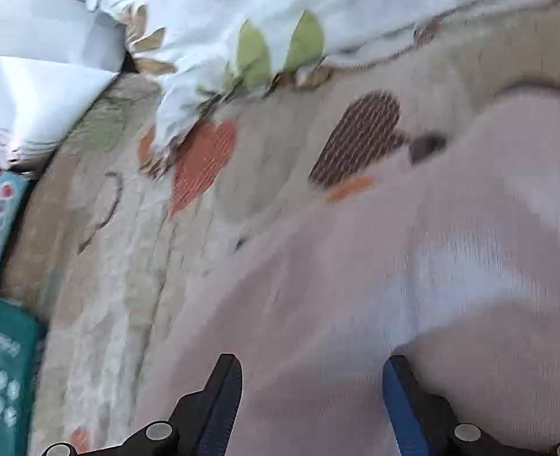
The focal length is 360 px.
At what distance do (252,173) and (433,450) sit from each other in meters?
0.215

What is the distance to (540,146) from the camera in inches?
3.75

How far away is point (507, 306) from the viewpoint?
0.088m

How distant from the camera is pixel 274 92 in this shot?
277 millimetres

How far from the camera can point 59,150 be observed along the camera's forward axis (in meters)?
0.523

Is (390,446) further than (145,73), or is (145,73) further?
(145,73)

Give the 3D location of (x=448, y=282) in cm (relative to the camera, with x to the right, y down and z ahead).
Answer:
(5.3, 1.6, 10.2)

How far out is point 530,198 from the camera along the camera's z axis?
0.307ft

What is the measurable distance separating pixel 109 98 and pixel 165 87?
28.2cm

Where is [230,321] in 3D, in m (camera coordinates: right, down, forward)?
(-0.023, 0.041, 0.155)

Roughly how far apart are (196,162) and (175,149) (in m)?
0.039

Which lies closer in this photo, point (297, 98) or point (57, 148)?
point (297, 98)

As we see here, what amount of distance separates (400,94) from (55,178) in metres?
0.538

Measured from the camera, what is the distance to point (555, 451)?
54mm

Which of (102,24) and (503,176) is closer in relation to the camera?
(503,176)

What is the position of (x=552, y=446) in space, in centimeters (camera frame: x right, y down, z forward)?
(7.2, 5.6, 6.0)

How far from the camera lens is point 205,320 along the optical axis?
162 mm

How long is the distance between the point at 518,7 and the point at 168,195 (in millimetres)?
318

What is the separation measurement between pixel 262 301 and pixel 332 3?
0.199 metres

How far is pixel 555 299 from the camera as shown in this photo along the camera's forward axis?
0.079 metres

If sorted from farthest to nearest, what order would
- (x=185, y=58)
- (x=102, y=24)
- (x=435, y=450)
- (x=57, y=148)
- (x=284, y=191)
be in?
(x=57, y=148), (x=102, y=24), (x=185, y=58), (x=284, y=191), (x=435, y=450)

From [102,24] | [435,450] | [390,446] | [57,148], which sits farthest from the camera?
[57,148]

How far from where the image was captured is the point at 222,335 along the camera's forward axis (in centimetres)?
15.3
